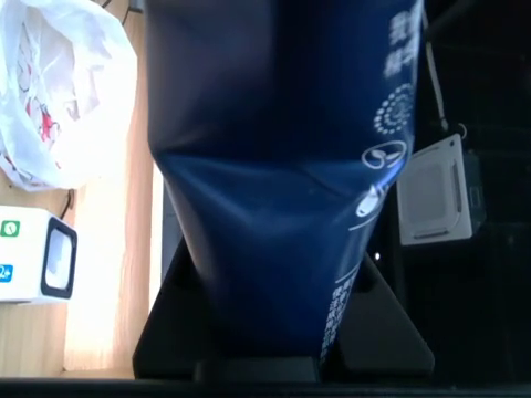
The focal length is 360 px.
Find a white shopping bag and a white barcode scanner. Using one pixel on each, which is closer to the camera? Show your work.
White shopping bag: pixel (48, 88), depth ≈ 54.7 cm
White barcode scanner: pixel (27, 258), depth ≈ 34.3 cm
Comparison: 34.3 < 54.7
Closer to the camera: white barcode scanner
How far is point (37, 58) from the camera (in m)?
0.497
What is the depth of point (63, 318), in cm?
65.5
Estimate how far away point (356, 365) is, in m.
0.065
